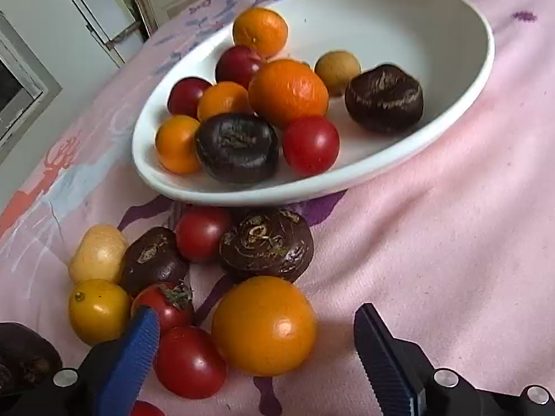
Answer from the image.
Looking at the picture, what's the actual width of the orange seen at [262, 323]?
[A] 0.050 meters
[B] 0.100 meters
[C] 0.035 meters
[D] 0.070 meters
C

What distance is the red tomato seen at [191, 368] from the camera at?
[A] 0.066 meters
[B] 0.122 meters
B

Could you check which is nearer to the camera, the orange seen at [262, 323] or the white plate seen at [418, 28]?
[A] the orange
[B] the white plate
A

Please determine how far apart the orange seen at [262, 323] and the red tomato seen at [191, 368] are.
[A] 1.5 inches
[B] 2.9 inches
A

